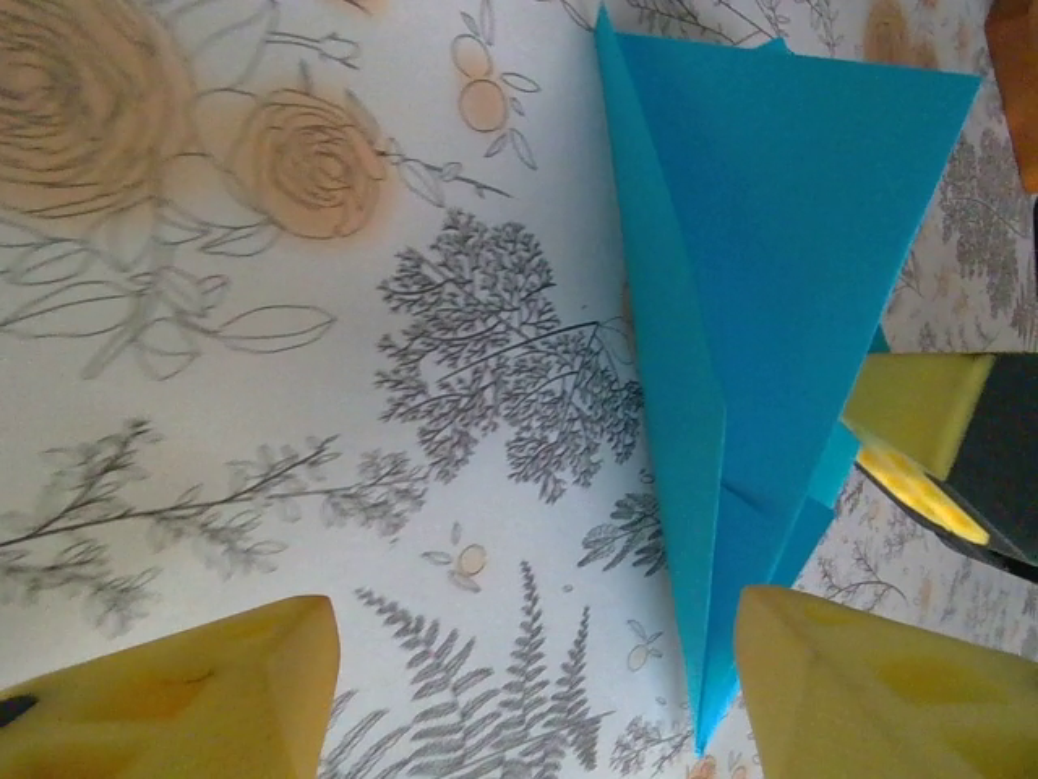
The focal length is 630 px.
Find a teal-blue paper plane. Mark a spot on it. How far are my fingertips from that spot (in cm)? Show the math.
Where the fingertips would meet: at (536, 621), depth: about 9.4 cm
Teal-blue paper plane: at (776, 171), depth: about 14.4 cm
Forward = object depth - fingertip depth = 14.4 - 9.4 = 5.0 cm
Right of the fingertips: about 5.6 cm
Down from the fingertips: about -8.4 cm
Total distance = sqrt(forward^2 + right^2 + down^2) = sqrt(5.0^2 + 5.6^2 + (-8.4)^2) = 11.3 cm
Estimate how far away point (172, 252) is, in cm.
10.4
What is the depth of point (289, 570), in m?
0.120
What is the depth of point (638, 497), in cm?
18.2
